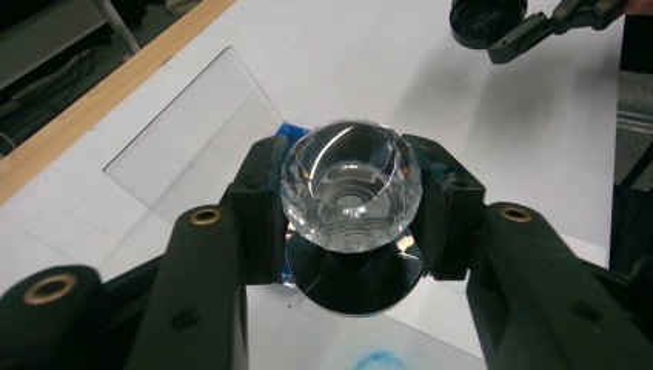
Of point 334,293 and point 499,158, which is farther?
point 499,158

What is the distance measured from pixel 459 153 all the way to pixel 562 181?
3.19 inches

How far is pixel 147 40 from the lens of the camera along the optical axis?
68.89 inches

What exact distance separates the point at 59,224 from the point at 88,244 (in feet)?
0.146

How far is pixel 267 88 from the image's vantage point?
377 mm

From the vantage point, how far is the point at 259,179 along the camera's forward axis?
83 mm

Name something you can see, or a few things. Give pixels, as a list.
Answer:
- clear faceted knob (350, 181)

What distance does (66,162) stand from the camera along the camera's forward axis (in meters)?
0.348

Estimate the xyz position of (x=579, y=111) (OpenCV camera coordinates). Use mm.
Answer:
(232, -68, 304)

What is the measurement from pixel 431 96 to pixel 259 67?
0.206 metres

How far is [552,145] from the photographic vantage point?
28.6 centimetres

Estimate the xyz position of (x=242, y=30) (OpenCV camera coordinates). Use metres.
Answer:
(-0.116, -0.213, 0.457)

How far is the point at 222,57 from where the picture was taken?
0.867 feet

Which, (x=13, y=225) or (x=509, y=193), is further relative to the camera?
(x=13, y=225)

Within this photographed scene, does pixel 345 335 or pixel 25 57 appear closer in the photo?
pixel 345 335

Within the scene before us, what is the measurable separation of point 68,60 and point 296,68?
1715 millimetres

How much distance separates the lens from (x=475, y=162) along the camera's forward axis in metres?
0.285

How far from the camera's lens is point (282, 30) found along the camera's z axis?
445mm
